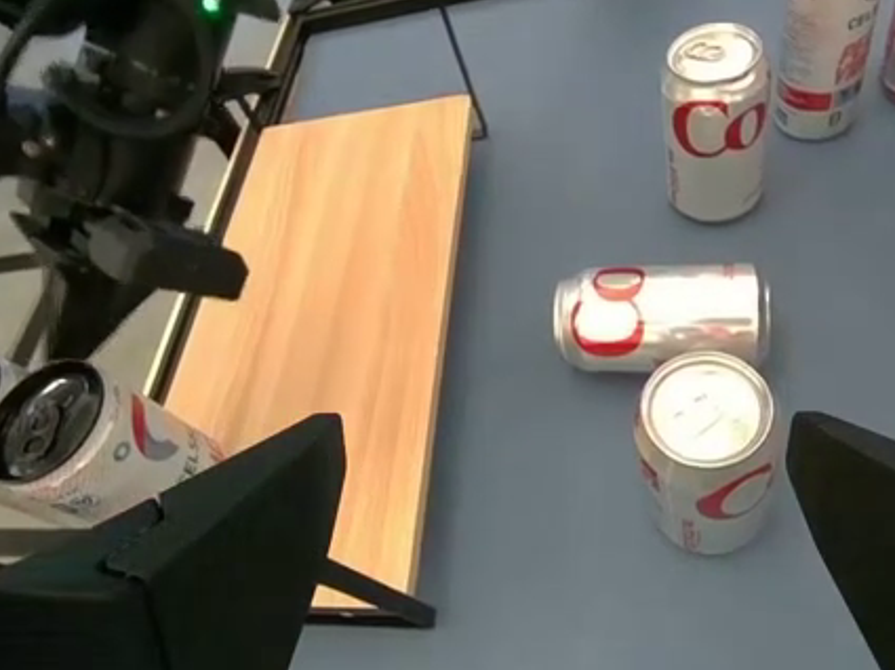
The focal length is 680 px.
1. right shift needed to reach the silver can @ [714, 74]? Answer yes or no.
Yes
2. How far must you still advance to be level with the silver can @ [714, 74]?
About 338 millimeters along the axis.
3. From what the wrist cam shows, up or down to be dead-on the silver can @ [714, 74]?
It has to go up to point at the silver can @ [714, 74].
